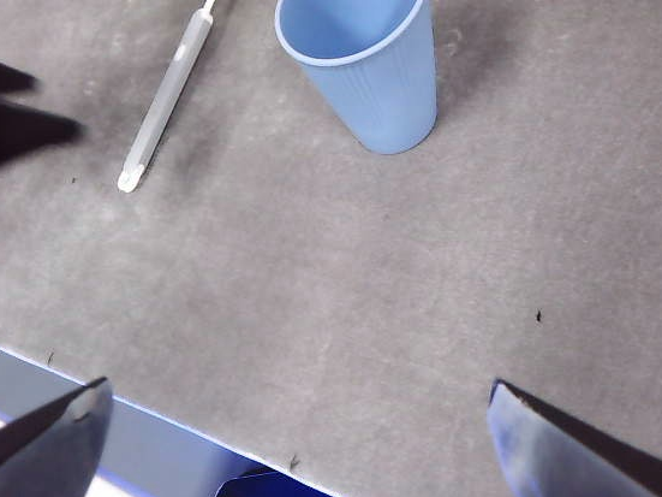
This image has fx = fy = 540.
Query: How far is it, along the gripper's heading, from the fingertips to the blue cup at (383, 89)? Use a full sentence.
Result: The forward distance from the fingertips along the gripper's axis to the blue cup at (383, 89) is 19.1 cm.
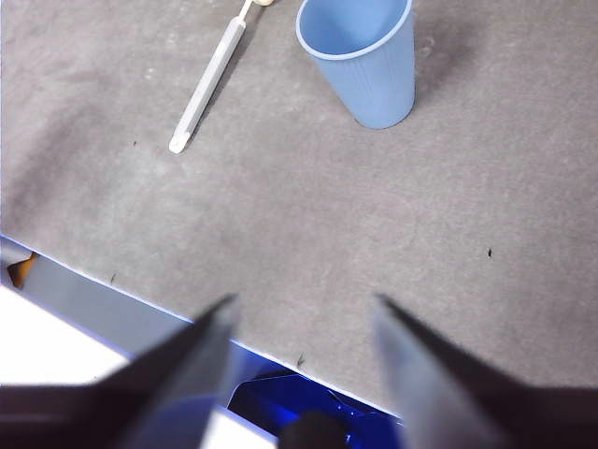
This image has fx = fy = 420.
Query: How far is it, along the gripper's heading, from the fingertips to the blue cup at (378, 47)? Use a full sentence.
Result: The forward distance from the fingertips along the gripper's axis to the blue cup at (378, 47) is 17.6 cm.
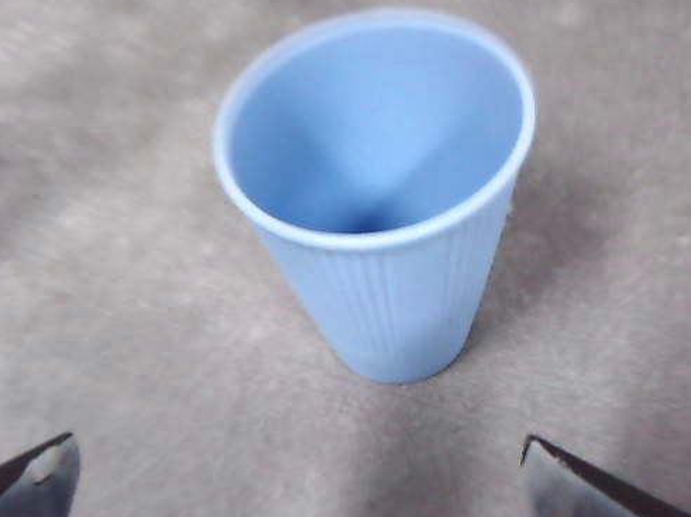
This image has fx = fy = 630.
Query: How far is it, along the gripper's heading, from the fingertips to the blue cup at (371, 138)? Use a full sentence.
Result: The forward distance from the fingertips along the gripper's axis to the blue cup at (371, 138) is 10.2 cm.
